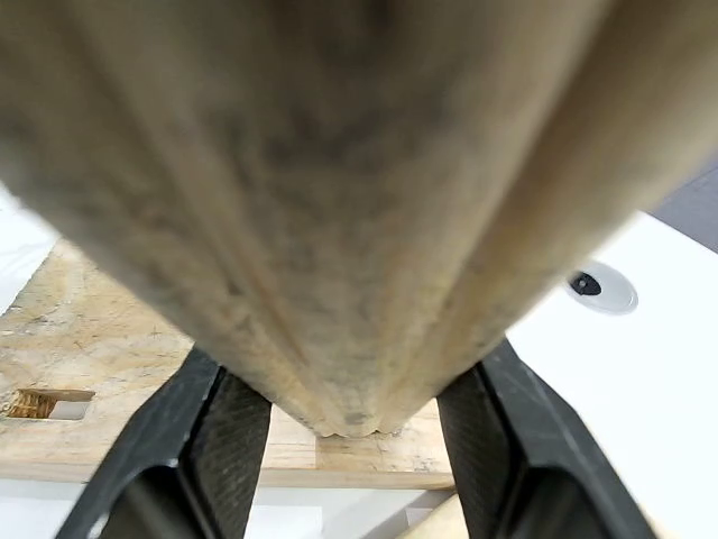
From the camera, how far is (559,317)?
21.3 cm

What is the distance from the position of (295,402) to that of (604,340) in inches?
8.09

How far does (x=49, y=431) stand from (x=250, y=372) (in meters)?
0.13

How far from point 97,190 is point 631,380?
24.3 centimetres

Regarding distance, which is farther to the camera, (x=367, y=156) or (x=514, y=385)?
(x=514, y=385)

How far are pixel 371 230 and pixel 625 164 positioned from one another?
0.087 feet

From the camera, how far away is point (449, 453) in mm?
78

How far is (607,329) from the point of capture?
20.9 cm

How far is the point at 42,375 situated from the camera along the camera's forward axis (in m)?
0.15

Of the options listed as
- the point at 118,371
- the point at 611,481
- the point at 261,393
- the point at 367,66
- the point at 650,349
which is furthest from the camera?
the point at 650,349

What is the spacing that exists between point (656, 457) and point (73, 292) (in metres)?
0.31

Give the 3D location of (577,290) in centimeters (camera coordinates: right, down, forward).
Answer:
(14.8, -0.1, 22.7)

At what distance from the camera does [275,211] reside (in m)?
0.04

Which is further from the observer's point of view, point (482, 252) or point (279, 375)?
point (279, 375)

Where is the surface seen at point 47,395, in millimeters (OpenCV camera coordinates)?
(-131, 44, 144)

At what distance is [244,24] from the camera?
0.096ft

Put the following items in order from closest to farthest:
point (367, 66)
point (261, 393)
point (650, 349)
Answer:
1. point (367, 66)
2. point (261, 393)
3. point (650, 349)

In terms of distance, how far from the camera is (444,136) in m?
0.04

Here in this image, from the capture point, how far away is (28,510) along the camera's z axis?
0.14 metres

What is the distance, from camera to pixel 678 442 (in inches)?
6.59

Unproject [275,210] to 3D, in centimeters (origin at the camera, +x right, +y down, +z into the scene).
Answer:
(-1.0, -1.0, 4.1)

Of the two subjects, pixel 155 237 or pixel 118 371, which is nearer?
pixel 155 237

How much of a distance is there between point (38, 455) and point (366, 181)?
16.6 centimetres
